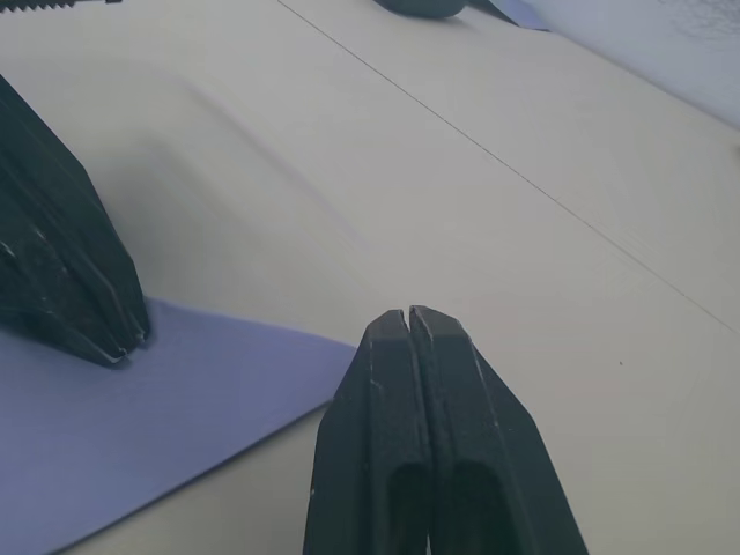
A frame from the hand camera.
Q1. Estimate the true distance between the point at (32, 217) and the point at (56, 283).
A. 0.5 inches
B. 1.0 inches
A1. A

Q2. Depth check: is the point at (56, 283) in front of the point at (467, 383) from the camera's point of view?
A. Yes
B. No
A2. B

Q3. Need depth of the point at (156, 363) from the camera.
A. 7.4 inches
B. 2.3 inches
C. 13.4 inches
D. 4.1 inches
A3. D

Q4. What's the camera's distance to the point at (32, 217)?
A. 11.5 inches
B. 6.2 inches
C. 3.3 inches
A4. C

